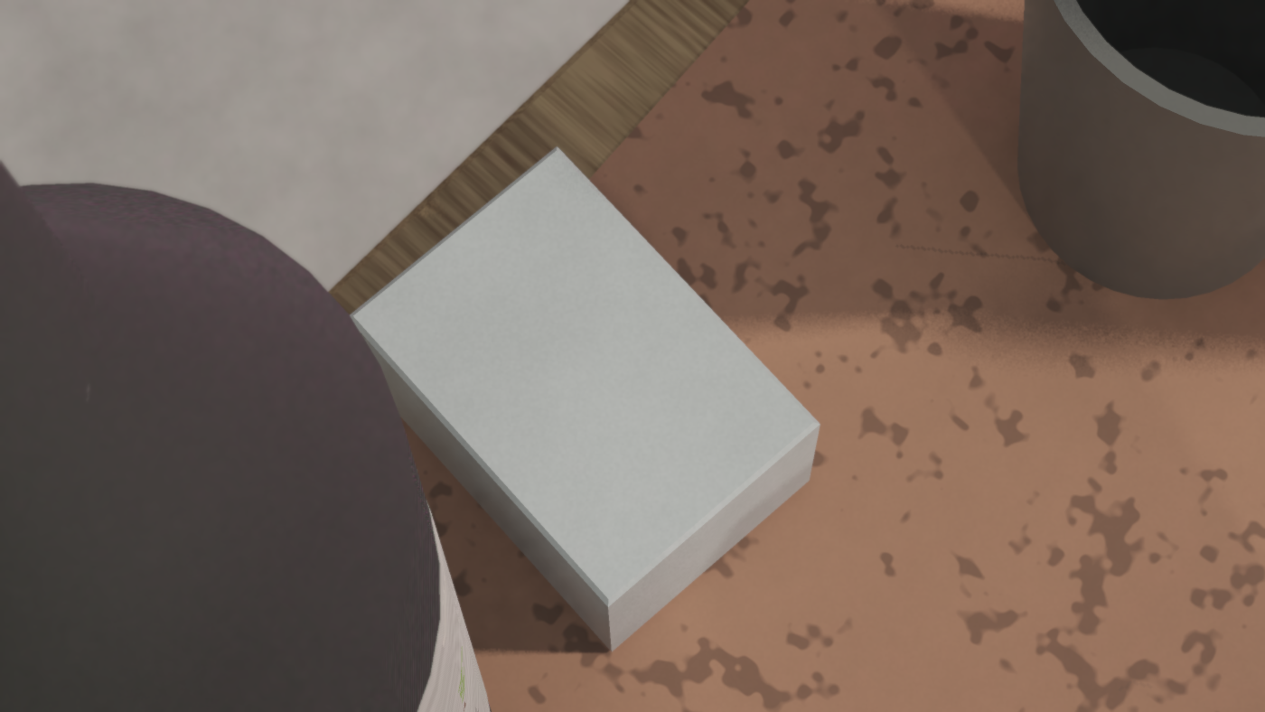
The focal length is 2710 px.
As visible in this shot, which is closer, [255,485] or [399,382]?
[255,485]

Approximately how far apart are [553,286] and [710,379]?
3.1 centimetres

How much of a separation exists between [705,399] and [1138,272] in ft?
0.274

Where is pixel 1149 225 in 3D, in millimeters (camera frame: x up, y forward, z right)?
(21, 441, 84)

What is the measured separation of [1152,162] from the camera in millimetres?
412

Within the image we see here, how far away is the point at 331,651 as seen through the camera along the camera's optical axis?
0.268 meters

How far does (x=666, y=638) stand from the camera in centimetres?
46.6

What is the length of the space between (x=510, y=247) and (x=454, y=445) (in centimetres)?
3.4

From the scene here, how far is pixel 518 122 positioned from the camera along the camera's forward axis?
49.7 centimetres

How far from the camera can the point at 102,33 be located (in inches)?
58.42

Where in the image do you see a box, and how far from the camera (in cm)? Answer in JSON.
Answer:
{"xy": [586, 397], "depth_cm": 44.2}

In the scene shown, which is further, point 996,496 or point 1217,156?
point 996,496

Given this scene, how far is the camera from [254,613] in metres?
0.256

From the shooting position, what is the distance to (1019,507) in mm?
473

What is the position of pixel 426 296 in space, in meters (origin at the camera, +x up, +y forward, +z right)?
(0.010, 0.448, -0.034)

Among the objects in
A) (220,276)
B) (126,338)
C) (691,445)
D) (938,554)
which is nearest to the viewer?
(126,338)

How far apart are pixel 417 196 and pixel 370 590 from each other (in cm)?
118.8

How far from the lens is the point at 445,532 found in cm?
47.2
